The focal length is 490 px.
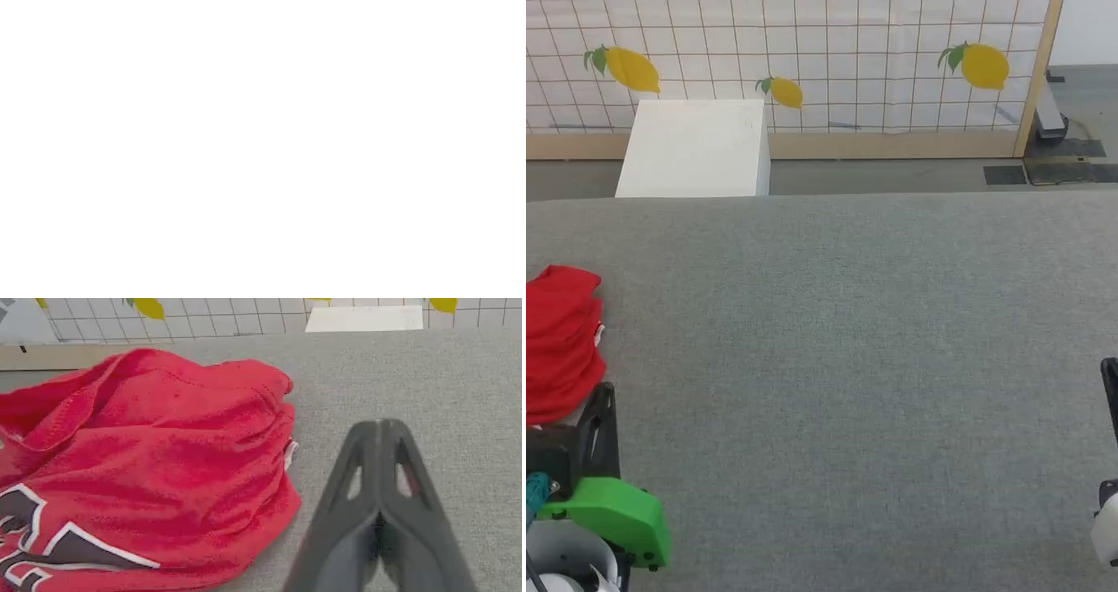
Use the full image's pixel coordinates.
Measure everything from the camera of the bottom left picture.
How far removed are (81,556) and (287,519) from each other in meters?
0.097

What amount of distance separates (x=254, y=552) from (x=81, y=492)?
0.082m

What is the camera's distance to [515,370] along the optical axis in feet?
1.111

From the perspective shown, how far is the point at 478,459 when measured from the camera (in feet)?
0.910

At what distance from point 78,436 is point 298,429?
5.63 inches

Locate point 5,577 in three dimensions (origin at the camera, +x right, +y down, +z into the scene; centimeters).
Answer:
(-10.6, 5.5, 23.4)

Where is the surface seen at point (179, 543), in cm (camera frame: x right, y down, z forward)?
(-3.5, 4.4, 23.7)

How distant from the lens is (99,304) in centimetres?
107.5

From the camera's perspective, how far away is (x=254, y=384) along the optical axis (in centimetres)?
27.1

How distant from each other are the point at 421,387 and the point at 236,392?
0.153m

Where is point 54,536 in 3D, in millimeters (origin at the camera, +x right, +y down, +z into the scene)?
(-85, 38, 228)

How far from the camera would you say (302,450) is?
0.319 m

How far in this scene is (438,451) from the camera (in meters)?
0.289

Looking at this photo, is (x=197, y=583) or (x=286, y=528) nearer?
(x=197, y=583)

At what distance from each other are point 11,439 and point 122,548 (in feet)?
0.242

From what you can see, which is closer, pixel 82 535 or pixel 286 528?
pixel 82 535

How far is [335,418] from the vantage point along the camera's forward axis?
1.103ft

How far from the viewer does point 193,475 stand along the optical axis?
24.0 centimetres

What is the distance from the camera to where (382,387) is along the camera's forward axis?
353 millimetres

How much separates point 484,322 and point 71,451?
870 millimetres
